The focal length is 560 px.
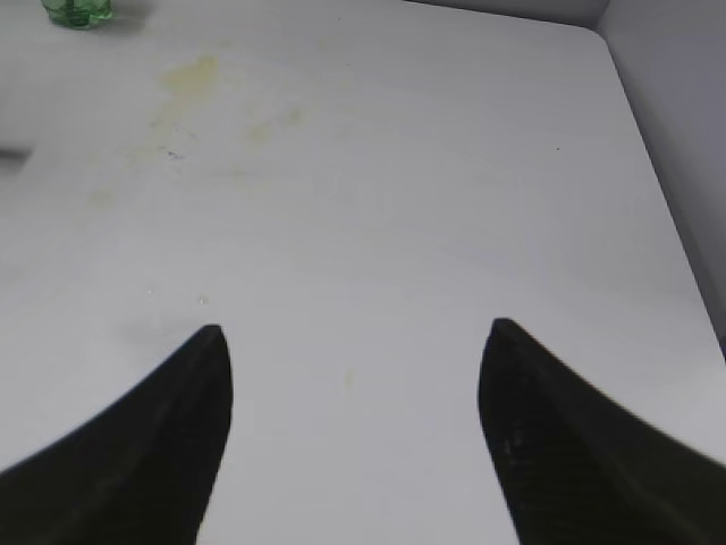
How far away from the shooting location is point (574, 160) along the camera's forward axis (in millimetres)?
485

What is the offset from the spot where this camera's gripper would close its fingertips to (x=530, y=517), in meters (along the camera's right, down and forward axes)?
(0.029, 0.020, -0.025)

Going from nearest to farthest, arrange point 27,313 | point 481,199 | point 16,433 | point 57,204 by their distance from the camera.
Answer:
point 16,433 < point 27,313 < point 57,204 < point 481,199

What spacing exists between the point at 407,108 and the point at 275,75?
0.12 metres

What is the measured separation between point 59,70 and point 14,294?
229mm

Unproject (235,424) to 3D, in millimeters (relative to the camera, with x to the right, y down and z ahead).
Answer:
(-73, 97, 314)

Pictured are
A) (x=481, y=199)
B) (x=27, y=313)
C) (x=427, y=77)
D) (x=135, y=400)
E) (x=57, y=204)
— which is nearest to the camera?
(x=135, y=400)

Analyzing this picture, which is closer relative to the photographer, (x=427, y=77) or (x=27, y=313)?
(x=27, y=313)

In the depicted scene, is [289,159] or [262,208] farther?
[289,159]

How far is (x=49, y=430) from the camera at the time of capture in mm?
301

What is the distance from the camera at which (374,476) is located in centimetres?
30.5

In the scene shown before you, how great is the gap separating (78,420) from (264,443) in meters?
0.10

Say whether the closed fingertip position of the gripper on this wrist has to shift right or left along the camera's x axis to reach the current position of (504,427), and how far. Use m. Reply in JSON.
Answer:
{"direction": "right", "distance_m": 0.028}

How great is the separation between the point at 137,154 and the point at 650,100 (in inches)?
18.21

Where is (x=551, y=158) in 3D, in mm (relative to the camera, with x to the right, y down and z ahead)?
(161, -81, 484)

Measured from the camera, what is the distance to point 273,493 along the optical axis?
0.29 meters

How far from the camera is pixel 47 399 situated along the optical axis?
0.31 meters

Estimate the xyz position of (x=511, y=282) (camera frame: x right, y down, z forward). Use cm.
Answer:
(10.4, 2.2, 39.6)

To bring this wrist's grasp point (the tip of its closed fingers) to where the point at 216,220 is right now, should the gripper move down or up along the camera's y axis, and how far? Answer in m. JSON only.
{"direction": "up", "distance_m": 0.048}

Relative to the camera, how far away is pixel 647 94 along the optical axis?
0.54 metres

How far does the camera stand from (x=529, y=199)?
450 mm

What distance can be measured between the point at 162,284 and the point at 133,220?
0.06 meters

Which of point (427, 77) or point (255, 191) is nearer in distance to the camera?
point (255, 191)

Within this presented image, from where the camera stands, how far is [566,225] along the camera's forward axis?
0.44 metres

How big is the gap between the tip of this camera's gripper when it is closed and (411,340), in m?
0.24

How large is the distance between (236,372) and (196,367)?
0.803 feet

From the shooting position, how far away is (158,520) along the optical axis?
0.08 m
